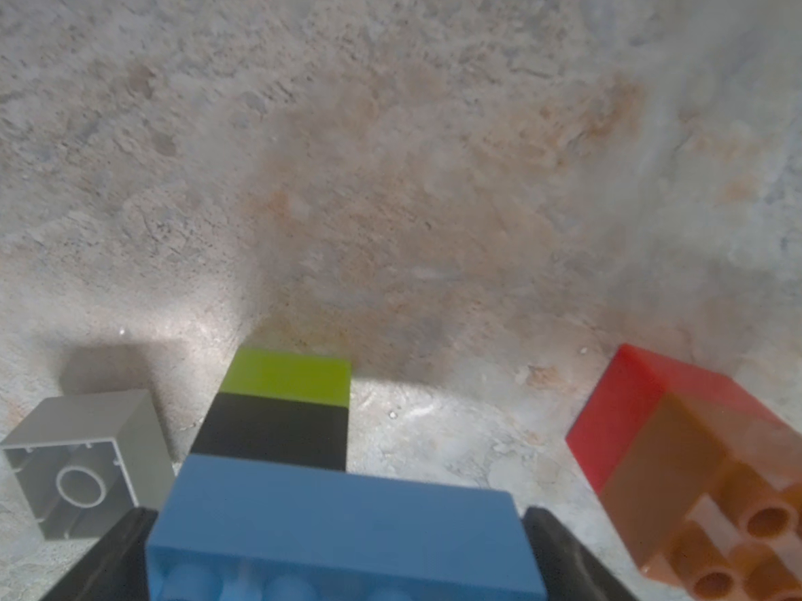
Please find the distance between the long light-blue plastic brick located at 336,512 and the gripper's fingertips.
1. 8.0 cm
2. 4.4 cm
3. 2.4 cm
3
